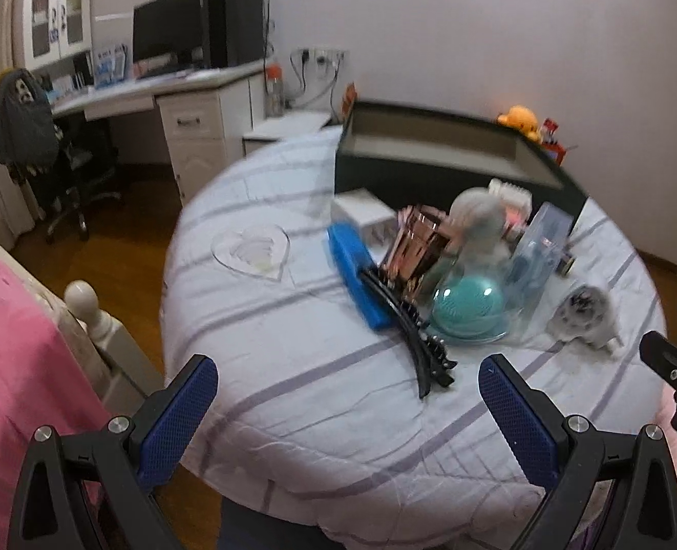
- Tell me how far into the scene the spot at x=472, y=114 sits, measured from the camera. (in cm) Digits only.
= 126.5
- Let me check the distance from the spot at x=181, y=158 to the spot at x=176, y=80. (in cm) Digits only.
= 33.7
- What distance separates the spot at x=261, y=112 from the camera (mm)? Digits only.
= 1298
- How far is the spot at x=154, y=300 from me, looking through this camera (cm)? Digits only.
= 108.5
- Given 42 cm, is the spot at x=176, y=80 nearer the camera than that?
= No
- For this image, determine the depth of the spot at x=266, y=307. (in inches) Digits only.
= 8.2
